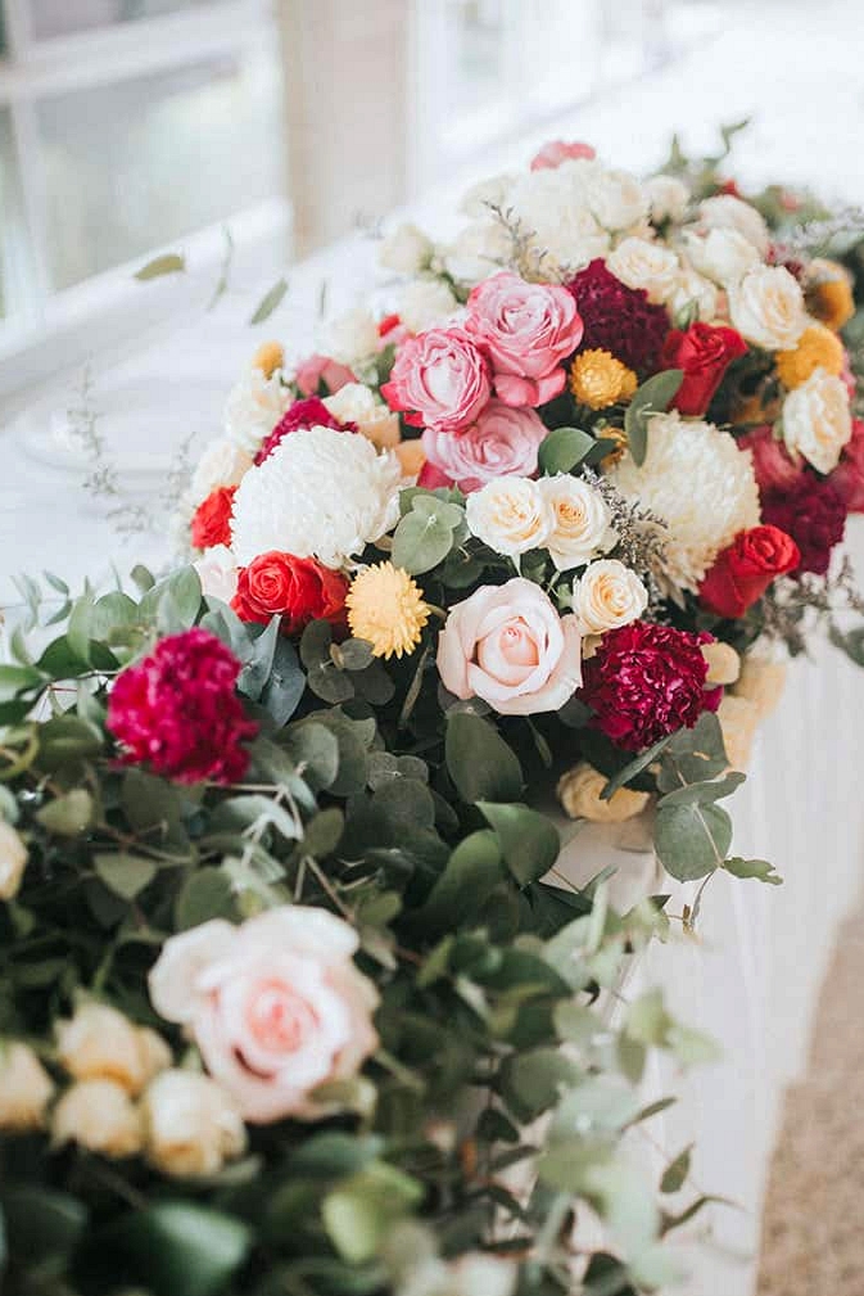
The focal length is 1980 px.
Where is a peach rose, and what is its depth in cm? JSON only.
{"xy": [270, 1006], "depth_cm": 79.8}
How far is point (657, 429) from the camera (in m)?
1.166
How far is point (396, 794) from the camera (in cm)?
97.7
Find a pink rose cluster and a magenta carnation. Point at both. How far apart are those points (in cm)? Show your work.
Pink rose cluster: pixel (487, 380), depth: about 111.0 cm
Magenta carnation: pixel (182, 710), depth: about 87.2 cm
Gap across the image: about 22.7 cm
Depth gap = 111.0 - 87.2 = 23.8 cm
Total distance = sqrt(gap across the image^2 + depth gap^2) = sqrt(22.7^2 + 23.8^2) = 32.9 cm
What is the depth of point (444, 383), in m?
1.101
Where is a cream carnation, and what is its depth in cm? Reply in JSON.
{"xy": [692, 491], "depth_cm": 115.1}
